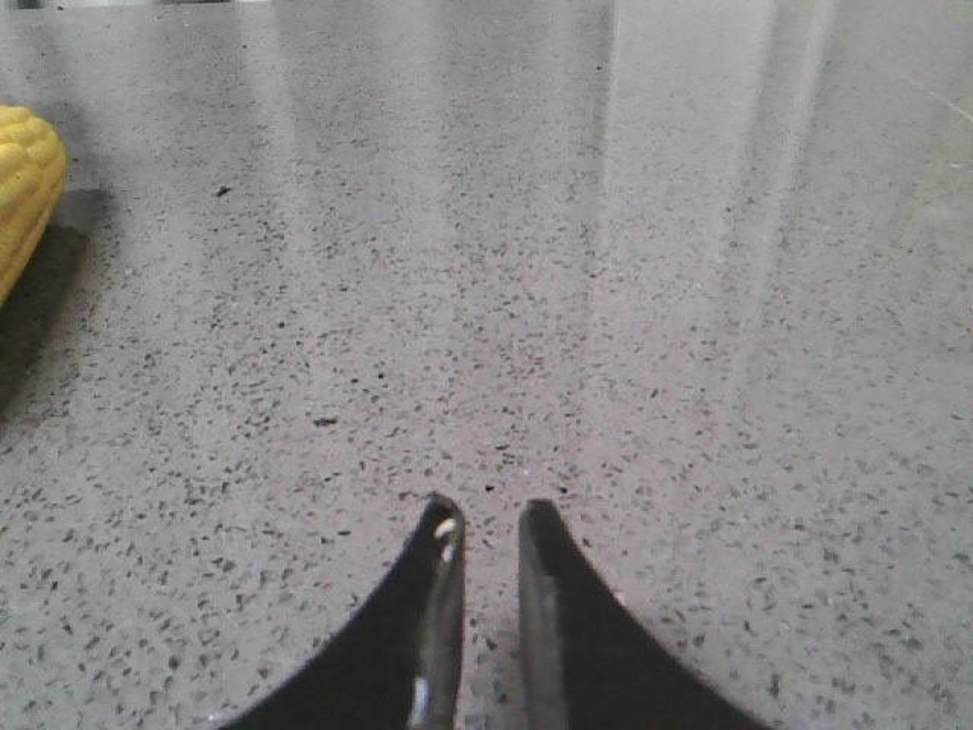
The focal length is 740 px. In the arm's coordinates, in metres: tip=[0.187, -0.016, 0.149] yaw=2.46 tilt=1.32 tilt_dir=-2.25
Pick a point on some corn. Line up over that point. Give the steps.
Corn: at (23, 189)
Where the gripper would land: (501, 682)
Gap right in the picture ~ -0.147 m
Gap up in the picture ~ 0.150 m
Picture right, in the arm's axes = (cos(yaw), sin(yaw)) = (cos(2.46), sin(2.46)) = (-0.777, 0.630)
Picture up, in the arm's axes = (-sin(yaw), cos(yaw)) = (-0.630, -0.777)
Move = gap right * picture right + gap up * picture up = -0.147 * (-0.777, 0.630) + 0.150 * (-0.630, -0.777) = (0.020, -0.209) m
Goal = tip + move = (0.187, -0.016) + (0.020, -0.209) = (0.207, -0.225) m
Distance to move = sqrt(0.020**2 + (-0.209)**2) = 0.210 m
Lined up already (within 0.02 m)? 0.210 >= 0.02, so no
